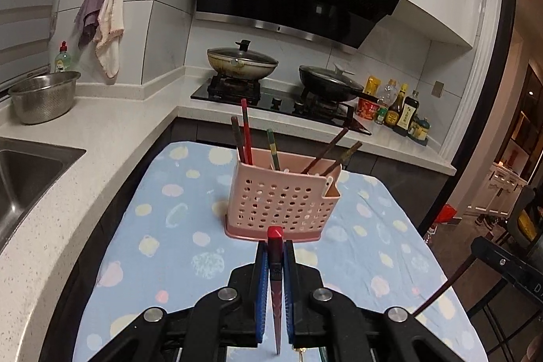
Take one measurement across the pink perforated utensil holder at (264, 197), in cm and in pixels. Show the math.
Physical size ≈ 18.0 cm
Opposite edges: (230, 191), (335, 206)
Apparent size = √((335 - 230)² + (206 - 191)²) = 106 px
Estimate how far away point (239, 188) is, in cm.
35.8
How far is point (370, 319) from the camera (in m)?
0.065
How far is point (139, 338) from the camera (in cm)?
4.9
